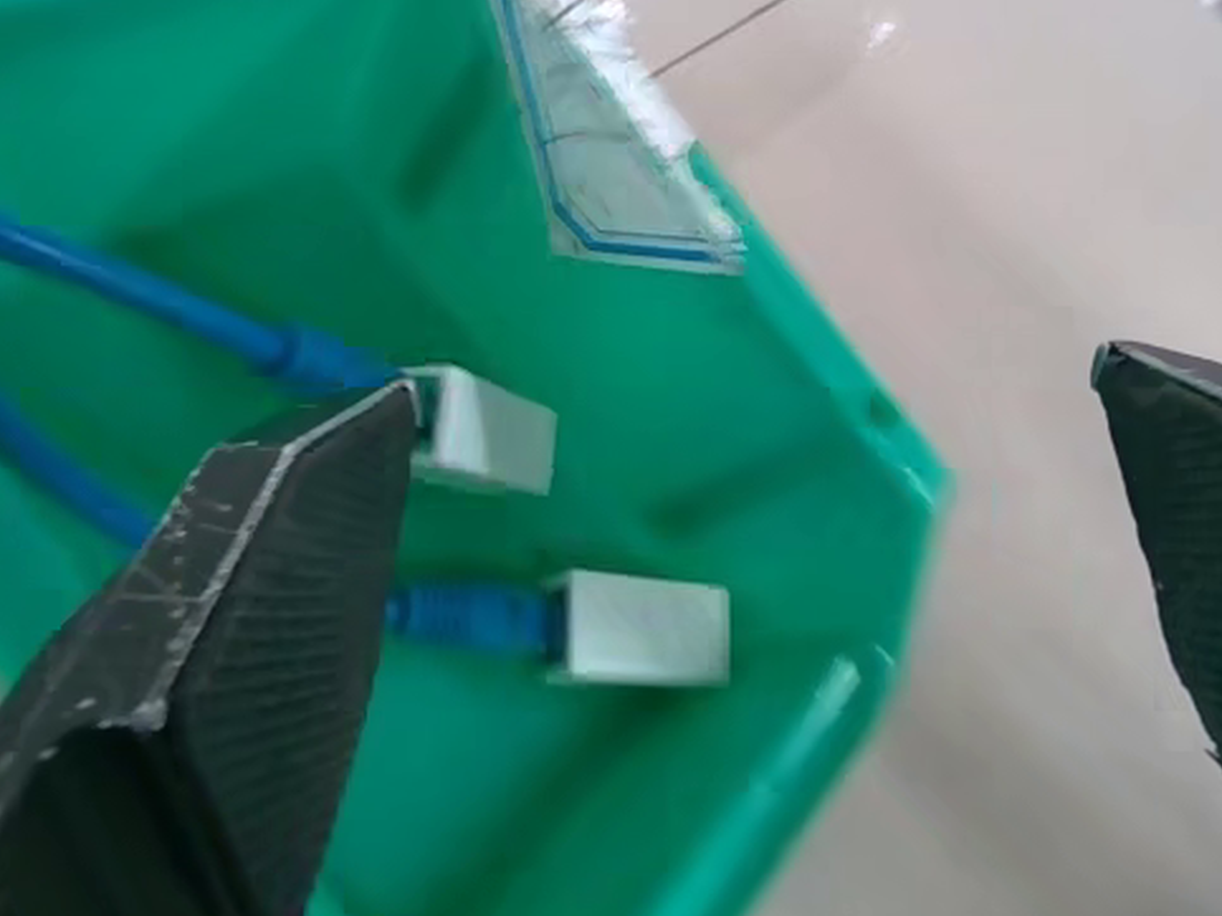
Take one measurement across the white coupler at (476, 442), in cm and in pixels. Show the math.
True size ≈ 2.0 cm
Endpoints: (472, 486), (482, 380)
Apparent size = √((482 − 472)² + (486 − 380)²) = 106 px
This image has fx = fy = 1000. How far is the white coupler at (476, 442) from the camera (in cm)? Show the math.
Distance from the camera = focal length × true size / apparent size = 1000 × 2.0 / 106 = 18.9 cm
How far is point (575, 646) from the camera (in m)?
0.185
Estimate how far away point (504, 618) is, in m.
0.184
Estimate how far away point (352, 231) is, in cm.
20.8
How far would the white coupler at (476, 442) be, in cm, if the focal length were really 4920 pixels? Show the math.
Distance from the camera = focal length × true size / apparent size = 4920 × 2.0 / 106 = 92.8 cm
